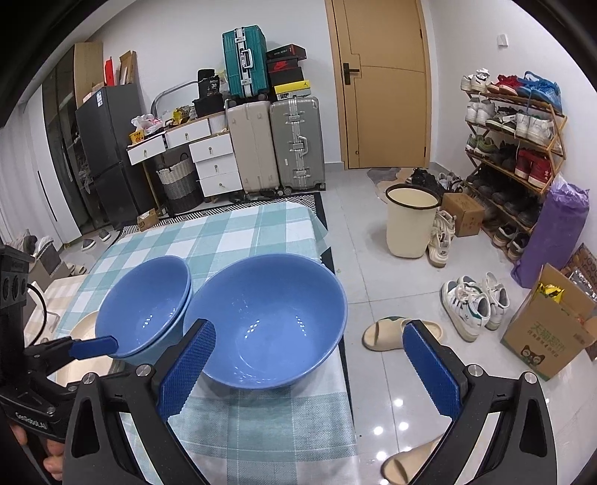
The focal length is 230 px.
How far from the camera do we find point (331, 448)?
18.3 cm

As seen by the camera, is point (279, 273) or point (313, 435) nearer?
point (313, 435)

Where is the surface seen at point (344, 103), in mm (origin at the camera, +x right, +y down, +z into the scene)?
(342, -1492, 1847)

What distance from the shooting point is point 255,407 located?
0.228m

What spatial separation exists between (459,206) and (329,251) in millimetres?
849

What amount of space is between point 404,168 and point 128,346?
264.5cm

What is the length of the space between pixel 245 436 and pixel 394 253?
1102 mm

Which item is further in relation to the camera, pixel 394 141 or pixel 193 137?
pixel 394 141

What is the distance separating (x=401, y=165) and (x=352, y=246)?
5.237 feet

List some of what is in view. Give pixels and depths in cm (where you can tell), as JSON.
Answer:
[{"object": "teal hard-shell suitcase", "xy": [244, 62]}, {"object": "teal-and-white checked tablecloth", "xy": [239, 239], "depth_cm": 51.8}, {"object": "silver suitcase", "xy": [299, 142], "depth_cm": 160.3}, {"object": "tan wooden door", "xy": [384, 82], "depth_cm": 167.5}, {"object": "beige suitcase", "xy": [254, 146], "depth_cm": 161.5}, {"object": "glossy blue round bowl", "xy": [261, 321], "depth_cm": 30.2}]

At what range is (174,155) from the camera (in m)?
1.831

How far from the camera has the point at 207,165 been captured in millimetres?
1696

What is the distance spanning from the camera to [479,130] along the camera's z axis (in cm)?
109.1

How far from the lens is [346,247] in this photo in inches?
49.21

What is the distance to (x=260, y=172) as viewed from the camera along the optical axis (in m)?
1.760

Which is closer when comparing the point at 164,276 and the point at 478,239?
the point at 164,276

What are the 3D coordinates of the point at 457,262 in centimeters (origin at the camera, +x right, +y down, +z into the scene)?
(79.2, 2.9, 104.2)

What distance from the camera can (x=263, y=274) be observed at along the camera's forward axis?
0.310 m
